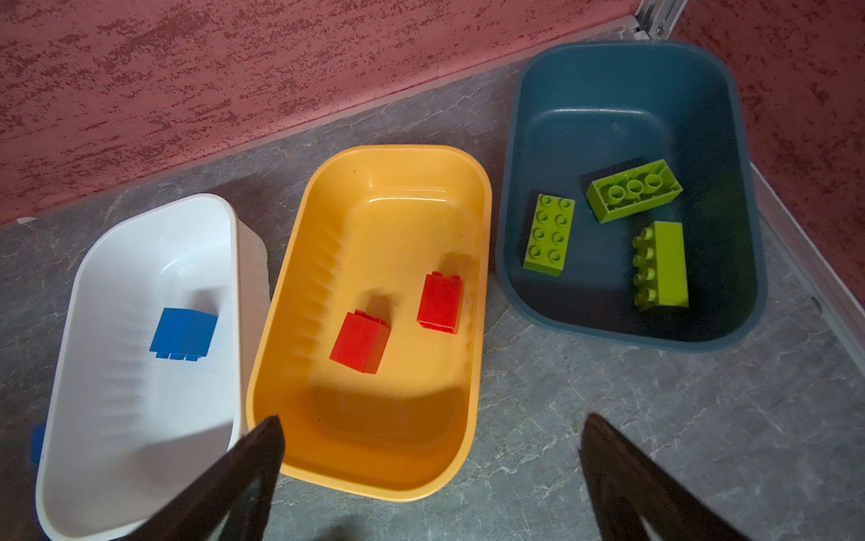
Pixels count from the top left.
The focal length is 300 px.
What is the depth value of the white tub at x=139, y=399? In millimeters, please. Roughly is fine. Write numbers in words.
two hundred ninety-three millimetres
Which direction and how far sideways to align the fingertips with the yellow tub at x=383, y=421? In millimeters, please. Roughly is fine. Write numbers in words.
thirty-five millimetres left
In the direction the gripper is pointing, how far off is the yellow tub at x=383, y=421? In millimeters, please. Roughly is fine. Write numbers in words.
one hundred eleven millimetres
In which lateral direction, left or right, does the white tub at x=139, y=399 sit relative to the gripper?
left
